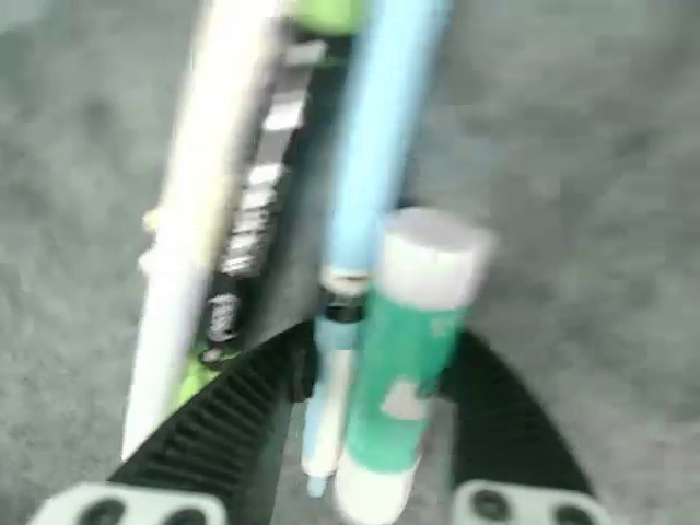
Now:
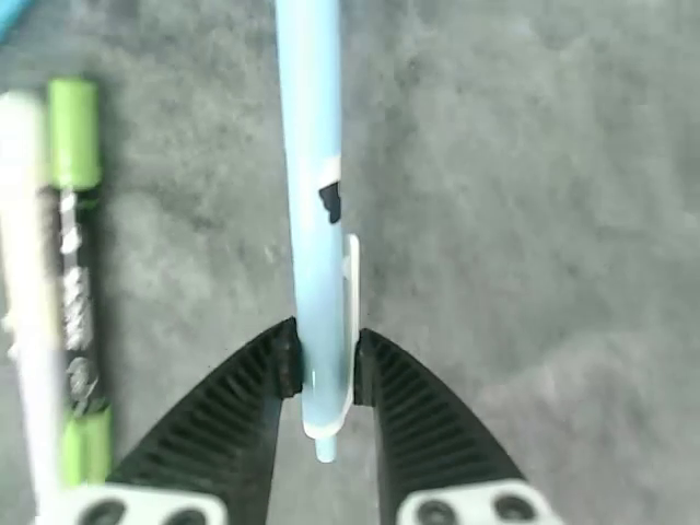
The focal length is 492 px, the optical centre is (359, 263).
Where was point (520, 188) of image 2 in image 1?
out of view
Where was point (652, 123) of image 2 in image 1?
out of view
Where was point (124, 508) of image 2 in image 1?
on the gripper
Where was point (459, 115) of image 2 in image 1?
out of view
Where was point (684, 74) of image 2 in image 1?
out of view
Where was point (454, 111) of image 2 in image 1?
out of view
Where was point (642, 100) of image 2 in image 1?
out of view
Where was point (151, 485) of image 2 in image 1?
on the gripper
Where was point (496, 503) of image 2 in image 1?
on the gripper
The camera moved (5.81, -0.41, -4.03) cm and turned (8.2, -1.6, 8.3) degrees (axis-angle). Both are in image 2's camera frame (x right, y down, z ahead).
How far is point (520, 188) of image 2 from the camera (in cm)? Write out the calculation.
Same point in image 1: out of view, so can't triangulate
Estimated depth ~ 13.2 cm
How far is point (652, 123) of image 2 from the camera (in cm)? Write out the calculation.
Same point in image 1: out of view, so can't triangulate
Estimated depth ~ 12.5 cm
